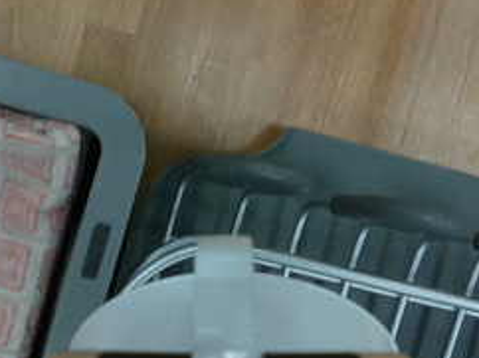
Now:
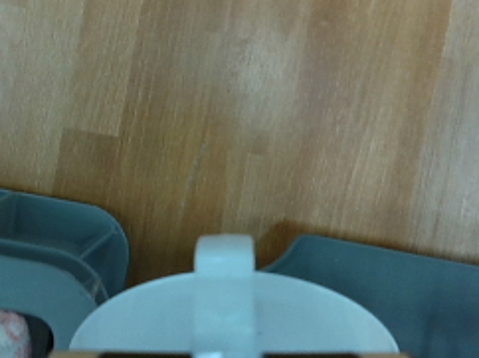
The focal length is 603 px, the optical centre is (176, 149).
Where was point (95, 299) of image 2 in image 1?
[138, 120]
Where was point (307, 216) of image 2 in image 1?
[295, 119]
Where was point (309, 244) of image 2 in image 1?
[299, 136]
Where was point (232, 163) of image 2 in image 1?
[235, 66]
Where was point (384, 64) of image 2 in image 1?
out of view
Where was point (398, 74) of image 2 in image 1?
out of view
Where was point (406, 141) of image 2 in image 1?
[386, 59]
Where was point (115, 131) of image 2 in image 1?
[133, 29]
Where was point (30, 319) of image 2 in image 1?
[83, 131]
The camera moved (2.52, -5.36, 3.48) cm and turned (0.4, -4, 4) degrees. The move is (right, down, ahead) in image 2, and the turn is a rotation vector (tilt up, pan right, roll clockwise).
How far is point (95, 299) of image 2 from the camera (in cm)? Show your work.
Same point in image 1: (138, 120)
Lens distortion: small
With the camera's turn undone = (138, 120) rotated by (-0.4, 4, -4) degrees = (178, 126)
Parallax in y = 126 - 299 = -173 px
Pixels from centre = 126 - 149 = -23 px
Depth = (focal length × move down - pixels from centre × move ahead) / parallax = (603 × (-5.36) - (-23) × 3.48) / (-173) = (-3232.08 - (-80.04)) / (-173) = -3152.04 / (-173) = 18.2 cm
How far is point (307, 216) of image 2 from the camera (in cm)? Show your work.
Same point in image 1: (295, 119)
Lens distortion: small
With the camera's turn undone = (295, 119) rotated by (-0.4, 4, -4) degrees = (337, 113)
Parallax in y = 113 - 216 = -103 px
Pixels from centre = 113 - 149 = -36 px
Depth = (focal length × move down - pixels from centre × move ahead) / parallax = (603 × (-5.36) - (-36) × 3.48) / (-103) = (-3232.08 - (-125.28)) / (-103) = -3106.8 / (-103) = 30.2 cm
